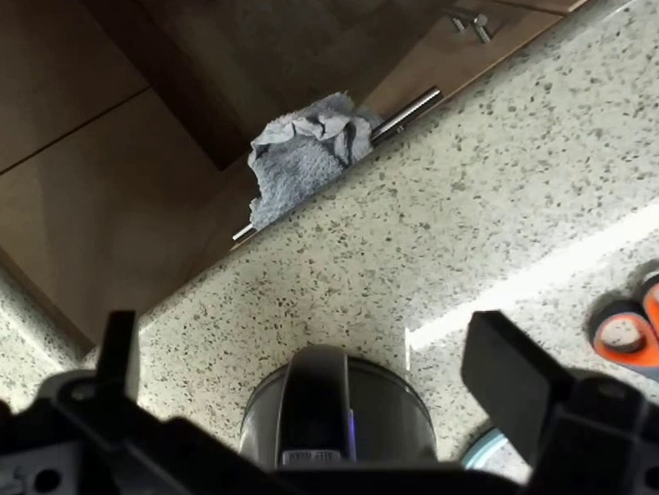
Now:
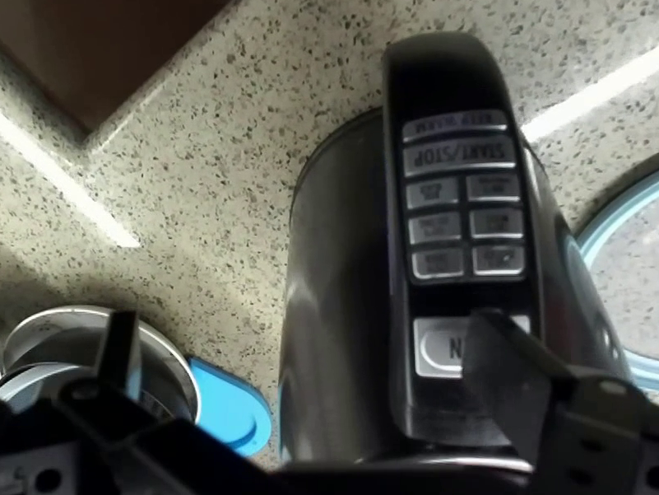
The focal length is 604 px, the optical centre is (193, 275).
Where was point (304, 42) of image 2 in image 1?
[250, 312]
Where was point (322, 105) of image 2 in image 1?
[264, 353]
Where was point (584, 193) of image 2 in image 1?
[461, 429]
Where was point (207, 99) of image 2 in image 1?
[179, 341]
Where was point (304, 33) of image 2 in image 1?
[250, 306]
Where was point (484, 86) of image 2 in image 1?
[333, 425]
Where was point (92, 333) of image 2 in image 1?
out of view
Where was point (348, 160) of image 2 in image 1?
[279, 405]
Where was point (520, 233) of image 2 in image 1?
out of view
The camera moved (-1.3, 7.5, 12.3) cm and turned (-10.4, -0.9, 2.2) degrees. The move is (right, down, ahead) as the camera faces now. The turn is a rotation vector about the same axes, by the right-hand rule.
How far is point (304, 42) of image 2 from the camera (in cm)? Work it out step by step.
Match in image 1: (250, 312)
Lens distortion: small
Corrected for the turn = (250, 312) rotated by (10.4, 0.9, -2.2) degrees = (259, 200)
Parallax in y = 200 - 42 = 158 px
Pixels from centre = 200 - 275 = -75 px
Depth = (focal length * move down - pixels from centre * move ahead) / parallax = (604 * 7.5 - (-75) * 12.3) / 158 = (4530 - (-922.5)) / 158 = 5452.5 / 158 = 34.5 cm
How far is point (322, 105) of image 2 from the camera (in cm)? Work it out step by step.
Match in image 1: (264, 353)
Lens distortion: small
Corrected for the turn = (264, 353) rotated by (10.4, 0.9, -2.2) degrees = (274, 240)
Parallax in y = 240 - 105 = 135 px
Pixels from centre = 240 - 275 = -35 px
Depth = (focal length * move down - pixels from centre * move ahead) / parallax = (604 * 7.5 - (-35) * 12.3) / 135 = (4530 - (-430.5)) / 135 = 4960.5 / 135 = 36.7 cm
